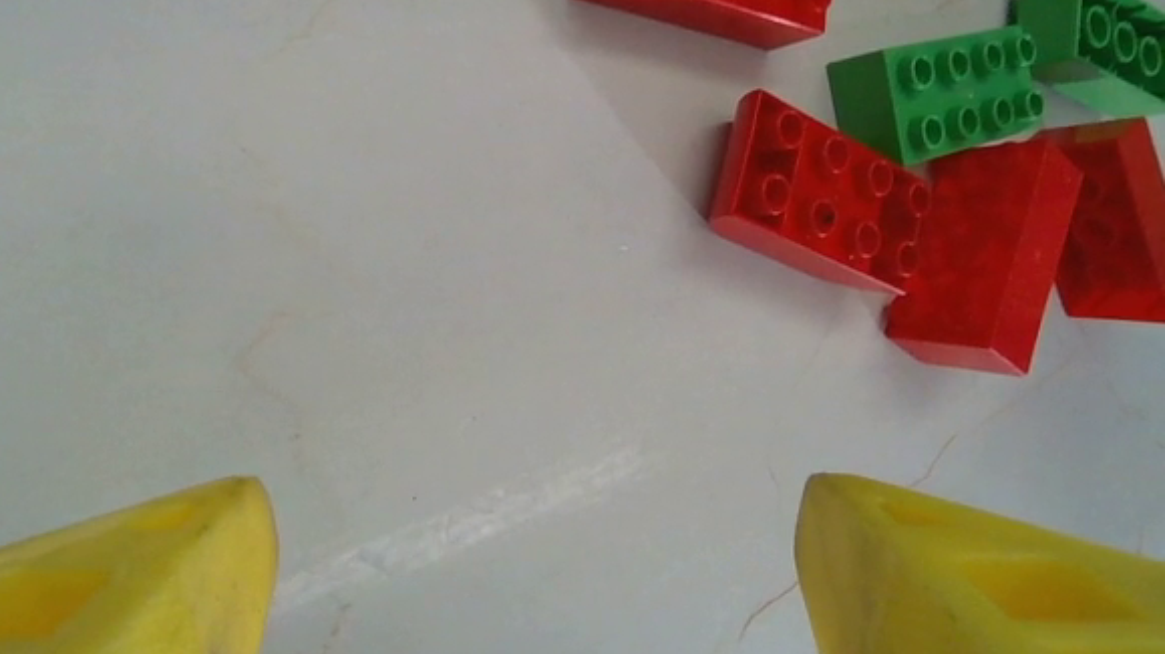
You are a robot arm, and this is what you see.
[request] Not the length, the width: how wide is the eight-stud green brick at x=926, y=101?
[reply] 3.0 cm
